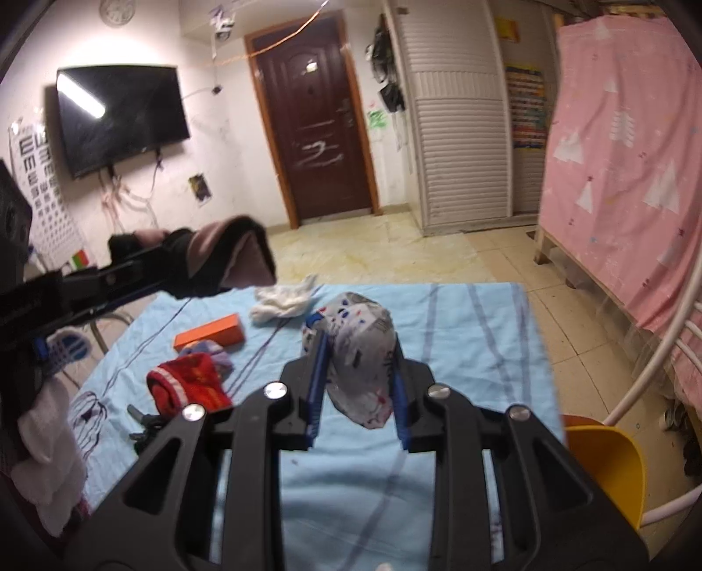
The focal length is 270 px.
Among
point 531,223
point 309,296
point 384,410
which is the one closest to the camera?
point 384,410

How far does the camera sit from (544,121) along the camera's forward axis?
148.6 cm

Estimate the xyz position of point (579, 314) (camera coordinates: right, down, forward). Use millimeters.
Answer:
(1184, 198, 1058)

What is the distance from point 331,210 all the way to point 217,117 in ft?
4.729

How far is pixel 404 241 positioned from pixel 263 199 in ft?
4.827

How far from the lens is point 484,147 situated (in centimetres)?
163.9

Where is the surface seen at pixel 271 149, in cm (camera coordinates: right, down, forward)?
(-78.6, -119.3, 224.7)

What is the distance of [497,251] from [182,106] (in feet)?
7.754

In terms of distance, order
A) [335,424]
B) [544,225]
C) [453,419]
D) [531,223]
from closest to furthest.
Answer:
[453,419]
[335,424]
[544,225]
[531,223]

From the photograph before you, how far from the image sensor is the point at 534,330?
21.9 centimetres

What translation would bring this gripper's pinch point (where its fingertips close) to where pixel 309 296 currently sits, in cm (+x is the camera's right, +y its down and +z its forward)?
(-5.6, -1.3, 18.8)

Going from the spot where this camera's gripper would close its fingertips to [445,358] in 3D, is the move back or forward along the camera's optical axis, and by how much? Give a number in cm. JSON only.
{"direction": "forward", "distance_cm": 9.1}

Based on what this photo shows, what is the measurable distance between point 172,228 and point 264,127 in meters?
1.387

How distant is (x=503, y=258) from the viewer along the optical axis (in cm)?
162.4

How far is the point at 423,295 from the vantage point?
29.5cm

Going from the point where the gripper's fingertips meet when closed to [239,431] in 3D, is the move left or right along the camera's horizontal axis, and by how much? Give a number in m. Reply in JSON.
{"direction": "left", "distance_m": 0.032}

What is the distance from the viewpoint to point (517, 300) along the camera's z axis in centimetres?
25.9

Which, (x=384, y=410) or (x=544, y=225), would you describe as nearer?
(x=384, y=410)

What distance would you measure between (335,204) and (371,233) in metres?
0.583

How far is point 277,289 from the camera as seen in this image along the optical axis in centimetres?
32.7

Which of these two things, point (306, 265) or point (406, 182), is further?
point (406, 182)

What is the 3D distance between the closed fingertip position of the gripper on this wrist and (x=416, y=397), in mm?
56

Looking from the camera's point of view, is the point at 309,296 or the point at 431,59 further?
the point at 431,59

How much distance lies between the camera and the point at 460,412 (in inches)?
2.60

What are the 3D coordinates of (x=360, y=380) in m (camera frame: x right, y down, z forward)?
(0.002, 0.041, 0.101)

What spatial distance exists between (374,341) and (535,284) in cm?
162.9

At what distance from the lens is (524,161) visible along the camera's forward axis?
5.559ft
